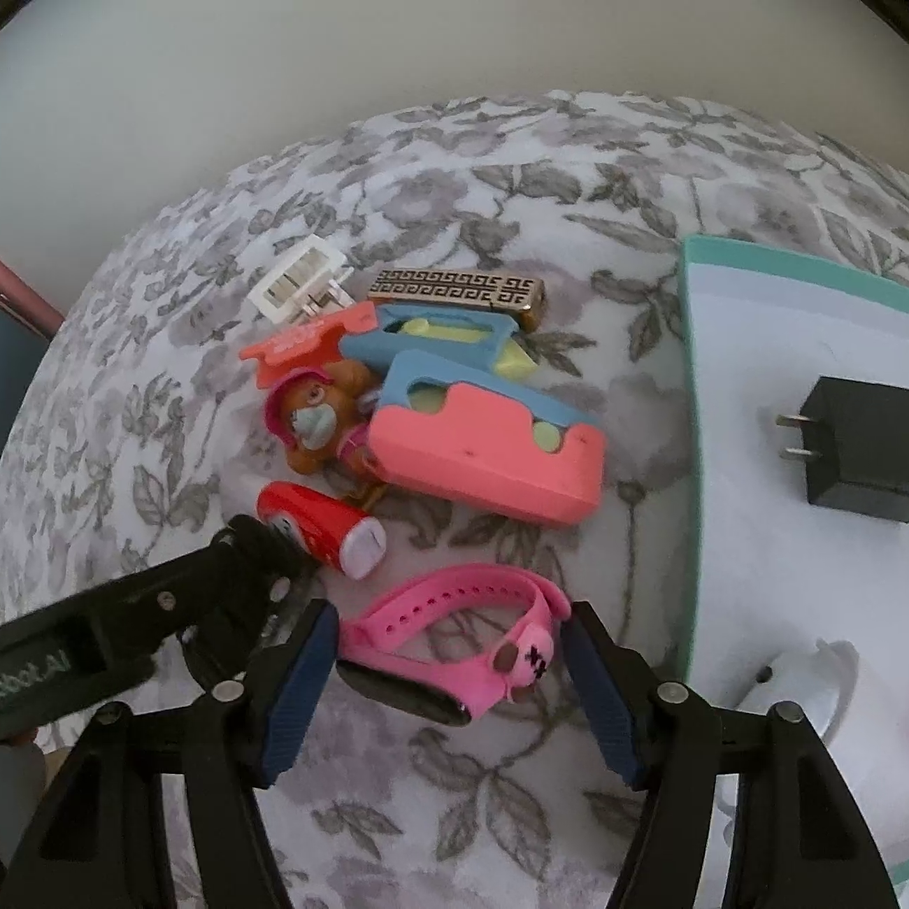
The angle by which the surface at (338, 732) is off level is 0°.
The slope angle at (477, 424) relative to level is 32°.
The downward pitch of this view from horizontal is 61°.
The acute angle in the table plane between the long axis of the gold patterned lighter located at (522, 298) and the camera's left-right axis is 24°.
